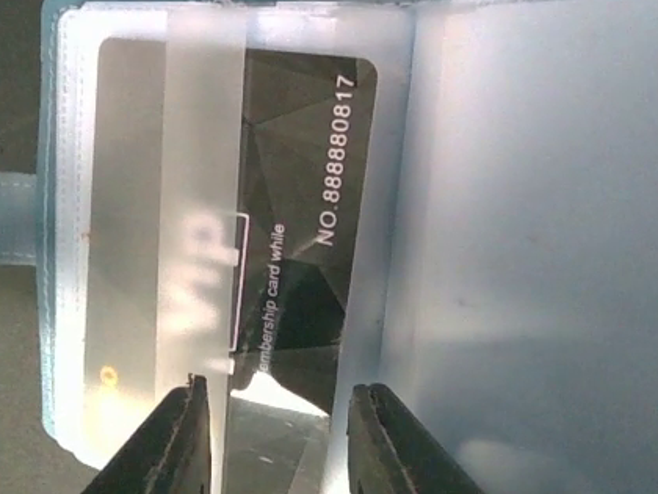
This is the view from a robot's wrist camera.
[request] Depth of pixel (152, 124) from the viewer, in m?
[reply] 0.104
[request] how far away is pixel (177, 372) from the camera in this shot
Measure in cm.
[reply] 11.2
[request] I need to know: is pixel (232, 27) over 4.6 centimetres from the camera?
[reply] Yes.
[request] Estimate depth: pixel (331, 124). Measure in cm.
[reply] 9.3
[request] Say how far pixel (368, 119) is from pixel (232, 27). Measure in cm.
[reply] 2.7
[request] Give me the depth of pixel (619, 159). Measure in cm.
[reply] 8.0
